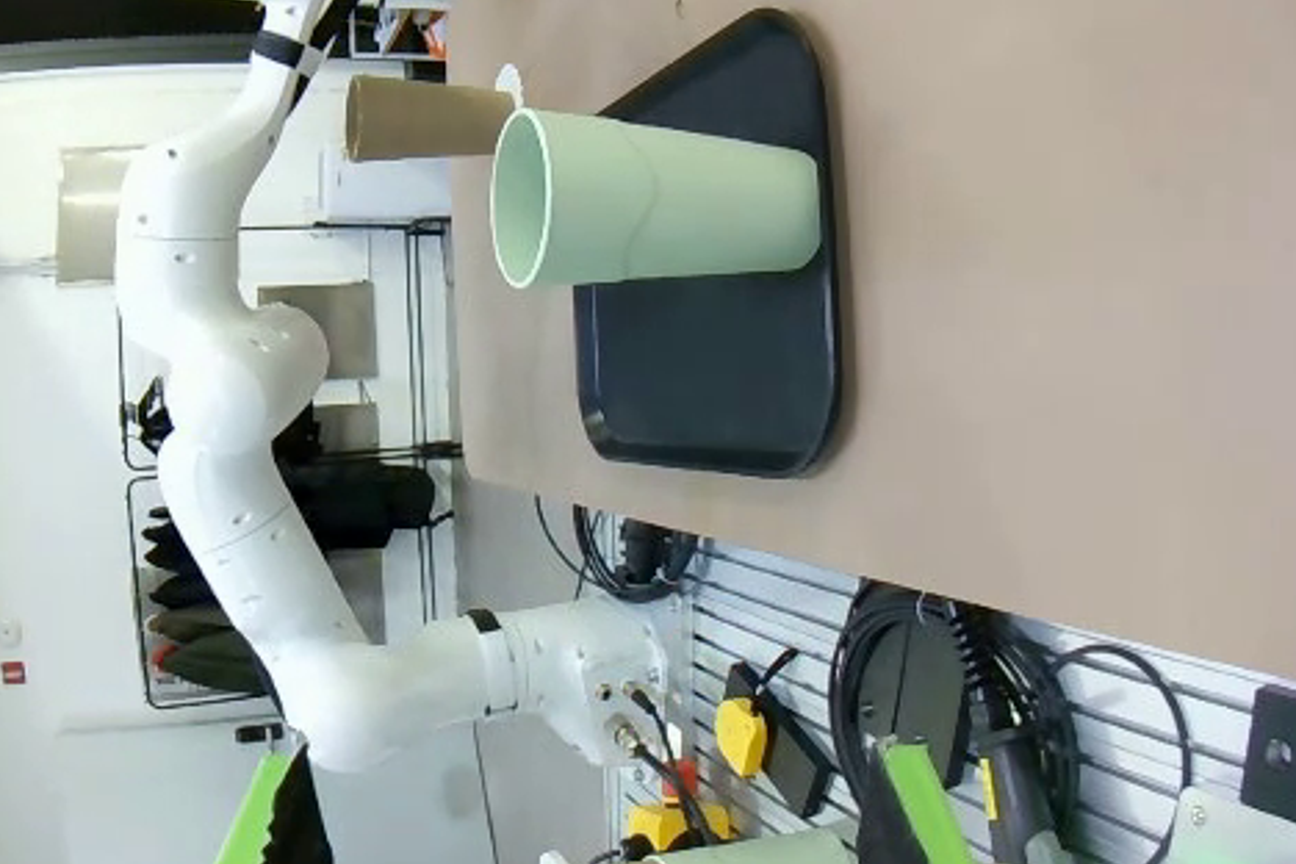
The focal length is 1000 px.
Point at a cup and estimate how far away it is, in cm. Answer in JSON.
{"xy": [596, 198], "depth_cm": 43.9}
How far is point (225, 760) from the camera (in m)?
4.08
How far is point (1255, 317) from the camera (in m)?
0.27
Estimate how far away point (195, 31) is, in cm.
389.4
